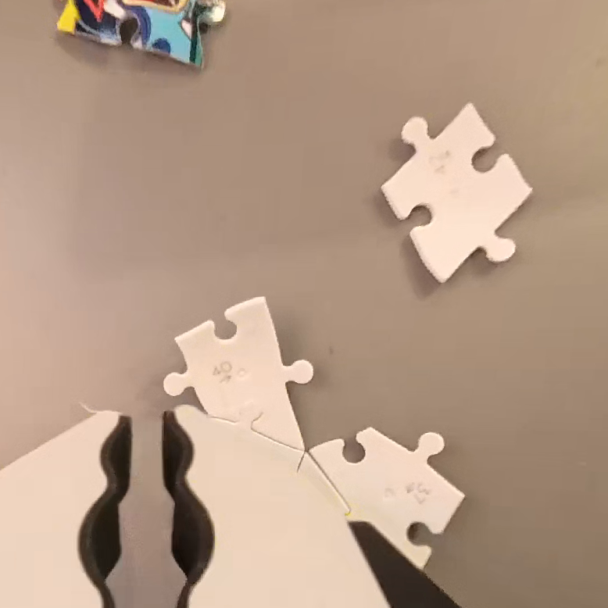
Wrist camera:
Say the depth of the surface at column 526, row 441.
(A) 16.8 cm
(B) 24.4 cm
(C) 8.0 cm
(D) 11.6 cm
(A) 16.8 cm

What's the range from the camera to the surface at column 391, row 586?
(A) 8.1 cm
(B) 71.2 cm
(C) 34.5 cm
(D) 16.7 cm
(A) 8.1 cm

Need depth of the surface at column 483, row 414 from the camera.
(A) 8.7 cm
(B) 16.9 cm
(B) 16.9 cm

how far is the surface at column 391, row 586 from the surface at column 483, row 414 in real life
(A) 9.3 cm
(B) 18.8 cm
(A) 9.3 cm

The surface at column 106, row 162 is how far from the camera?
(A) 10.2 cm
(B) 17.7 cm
(B) 17.7 cm

